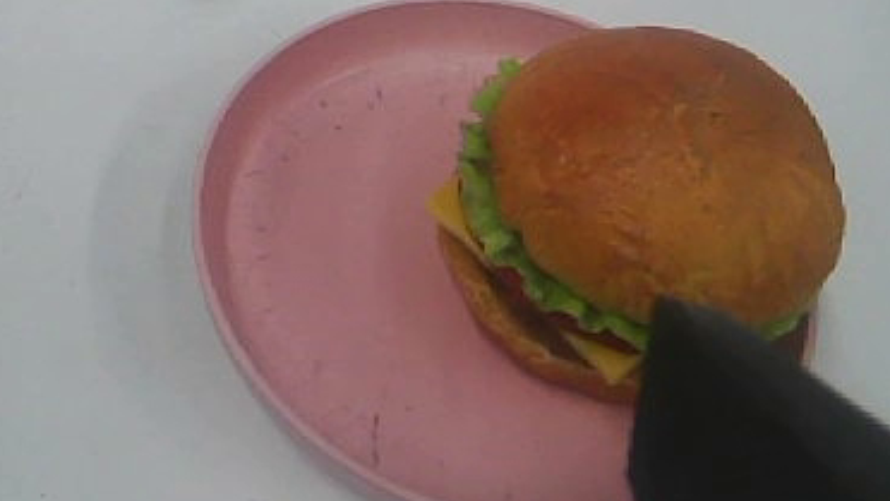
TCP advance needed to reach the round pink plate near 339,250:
10.4 in
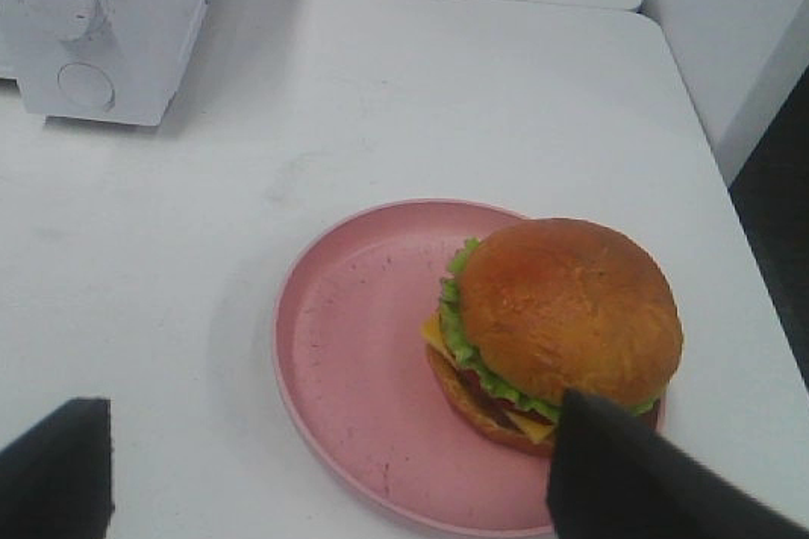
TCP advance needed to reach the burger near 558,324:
7.6 in
